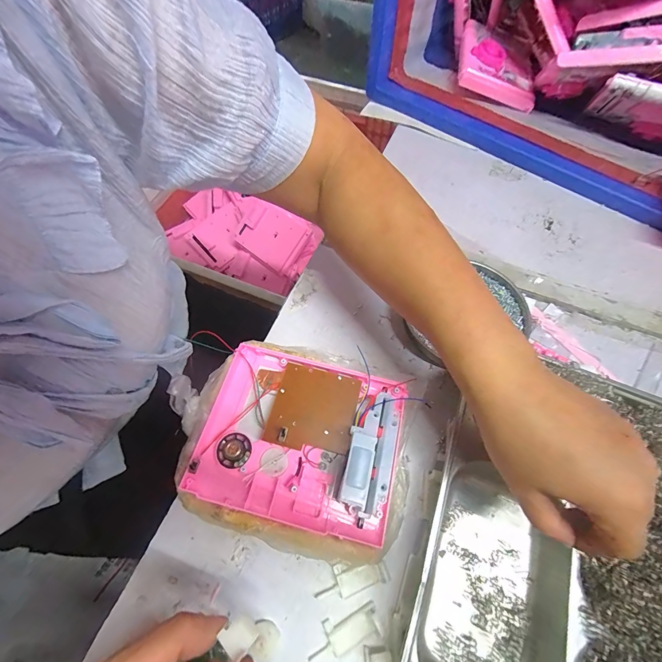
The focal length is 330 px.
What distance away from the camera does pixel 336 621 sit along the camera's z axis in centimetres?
25.5

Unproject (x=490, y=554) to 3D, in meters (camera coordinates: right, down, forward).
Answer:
(0.132, 0.185, 0.272)

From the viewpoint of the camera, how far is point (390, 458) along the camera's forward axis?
0.866ft

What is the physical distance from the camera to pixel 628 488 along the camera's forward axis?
17.2 cm

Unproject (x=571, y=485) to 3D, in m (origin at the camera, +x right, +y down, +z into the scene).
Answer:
(0.132, 0.085, 0.180)

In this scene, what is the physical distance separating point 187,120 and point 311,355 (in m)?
0.203

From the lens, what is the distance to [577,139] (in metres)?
0.510

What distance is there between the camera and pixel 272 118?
0.719 feet

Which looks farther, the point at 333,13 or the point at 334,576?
the point at 333,13

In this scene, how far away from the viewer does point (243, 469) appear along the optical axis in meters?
0.269

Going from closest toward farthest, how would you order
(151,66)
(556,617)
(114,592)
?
(151,66), (556,617), (114,592)

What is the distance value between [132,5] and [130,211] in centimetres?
12.5

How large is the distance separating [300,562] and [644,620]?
244 millimetres

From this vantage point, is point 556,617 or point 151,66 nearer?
point 151,66

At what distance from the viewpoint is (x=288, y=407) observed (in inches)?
11.51

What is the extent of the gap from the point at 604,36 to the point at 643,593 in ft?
2.004

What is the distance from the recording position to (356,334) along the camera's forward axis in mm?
377

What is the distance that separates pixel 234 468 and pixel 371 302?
0.749 feet

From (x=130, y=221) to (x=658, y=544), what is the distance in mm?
466

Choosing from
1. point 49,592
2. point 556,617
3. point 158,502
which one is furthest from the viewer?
point 49,592

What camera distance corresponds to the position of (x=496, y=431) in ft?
0.663

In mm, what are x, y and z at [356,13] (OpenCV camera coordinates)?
(132, -1645, 1702)

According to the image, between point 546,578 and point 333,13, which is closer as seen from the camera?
point 546,578
